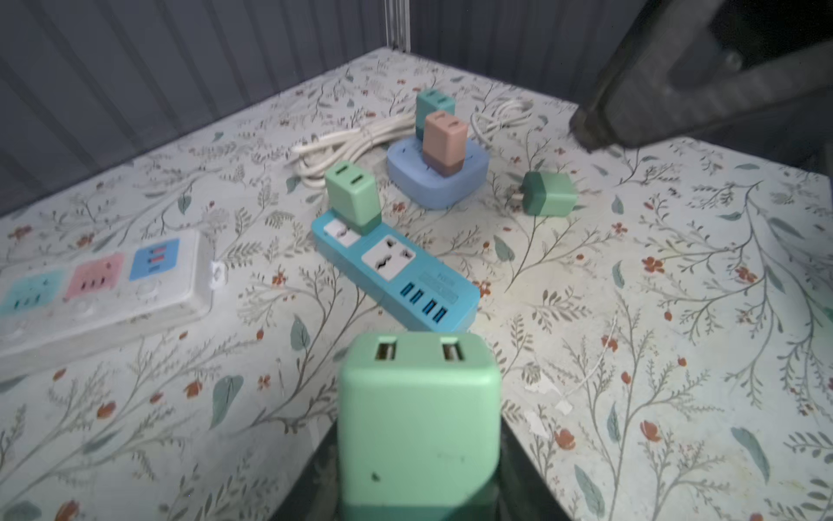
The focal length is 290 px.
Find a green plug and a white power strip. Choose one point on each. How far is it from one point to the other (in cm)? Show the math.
Green plug: at (418, 382), depth ≈ 6.7 cm
White power strip: at (79, 306), depth ≈ 21.3 cm
Difference in the image plane ≈ 24.7 cm
Depth difference = 21.3 − 6.7 = 14.6 cm
Straight-line distance = √(difference in the image plane² + depth difference²) = √(24.7² + 14.6²) = 28.7 cm
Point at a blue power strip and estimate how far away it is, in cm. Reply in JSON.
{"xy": [414, 286], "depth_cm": 22.3}
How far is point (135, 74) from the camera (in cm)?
38.1
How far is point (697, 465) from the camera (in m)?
0.18
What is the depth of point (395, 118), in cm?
38.3
